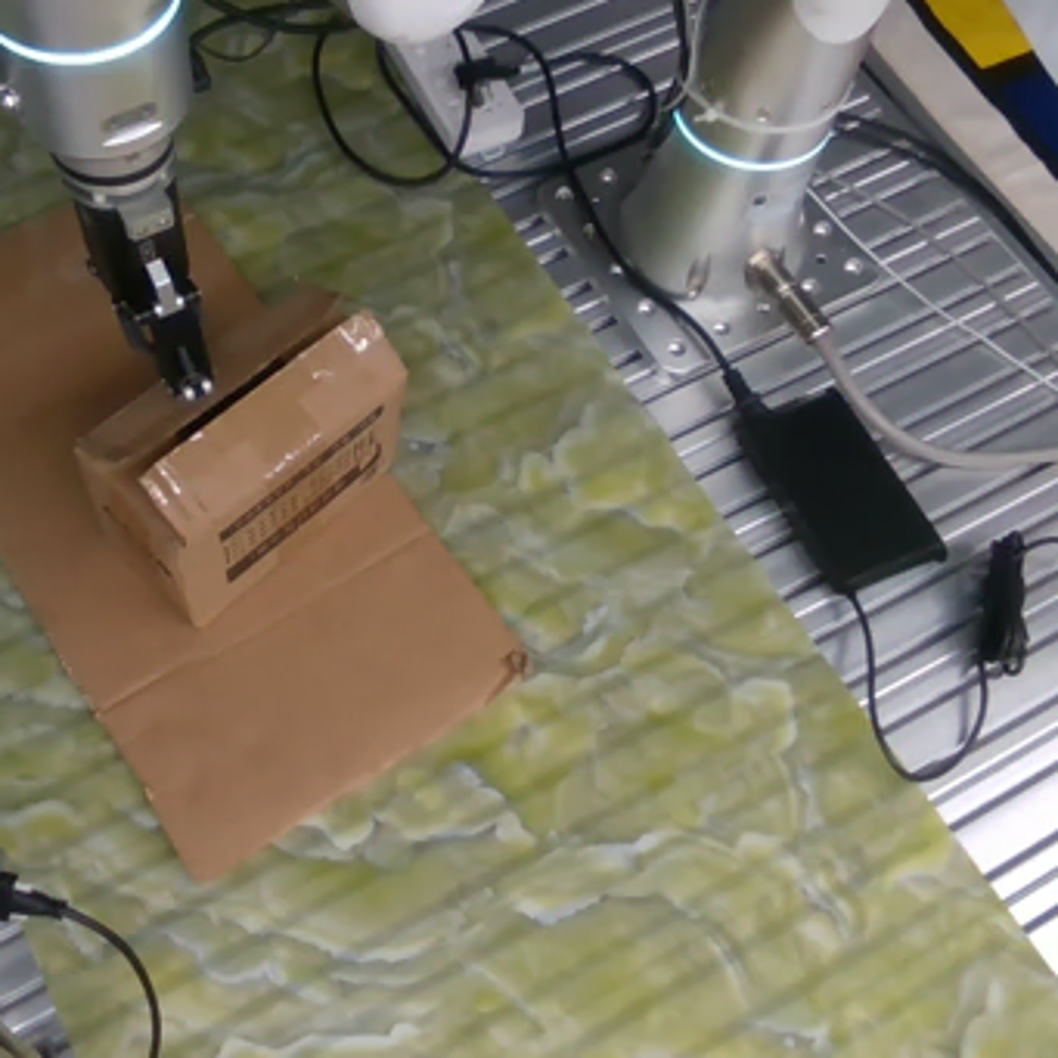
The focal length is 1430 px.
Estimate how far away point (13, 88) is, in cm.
71.1
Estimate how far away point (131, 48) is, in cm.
68.6
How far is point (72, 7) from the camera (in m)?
0.65
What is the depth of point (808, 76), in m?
0.99
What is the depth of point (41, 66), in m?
0.69
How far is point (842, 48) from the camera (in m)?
0.98
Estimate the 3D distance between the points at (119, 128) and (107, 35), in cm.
6.3
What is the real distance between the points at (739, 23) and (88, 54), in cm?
50.4
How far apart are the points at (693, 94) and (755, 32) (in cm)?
8.9
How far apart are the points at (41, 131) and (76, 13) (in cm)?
9.3
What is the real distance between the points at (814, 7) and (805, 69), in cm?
6.1
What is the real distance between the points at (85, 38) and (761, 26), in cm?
50.9
